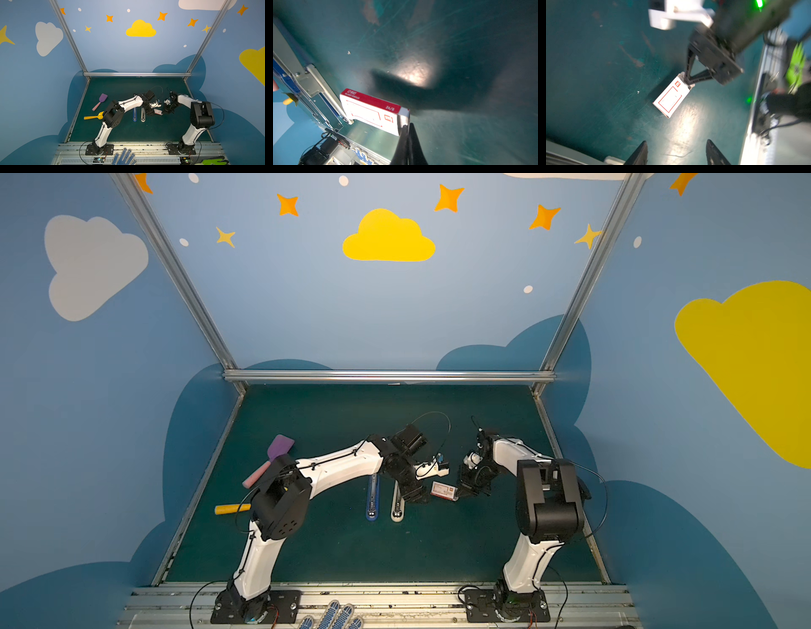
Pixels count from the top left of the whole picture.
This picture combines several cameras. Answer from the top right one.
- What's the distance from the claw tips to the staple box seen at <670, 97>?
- 3.5 inches
